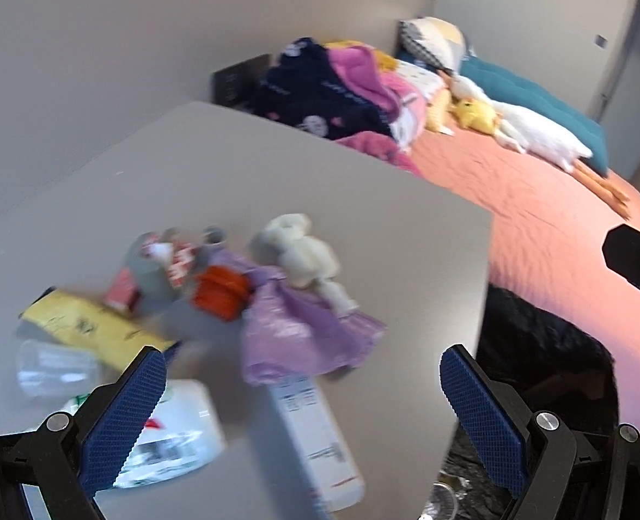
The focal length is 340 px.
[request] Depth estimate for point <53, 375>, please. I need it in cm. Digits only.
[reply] 18.9
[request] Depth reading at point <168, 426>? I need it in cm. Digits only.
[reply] 16.0
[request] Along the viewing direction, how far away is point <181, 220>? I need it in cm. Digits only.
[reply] 31.6
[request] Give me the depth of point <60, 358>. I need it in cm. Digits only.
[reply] 20.0
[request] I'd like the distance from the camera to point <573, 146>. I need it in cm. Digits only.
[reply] 117.7
